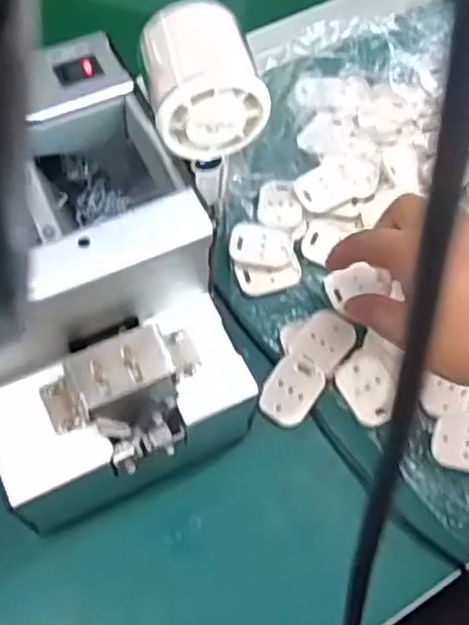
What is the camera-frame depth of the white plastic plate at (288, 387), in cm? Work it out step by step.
Opposite edges: (311, 360), (272, 421)
Actual span parallel to the image plane ≈ 4.2 cm
Span in pixels = √((311 - 272)² + (421 - 360)²) = 72 px
Focal length ≈ 710 px
Depth = focal length × actual span / span in pixels = 710 × 4.2 / 72 = 41.4 cm
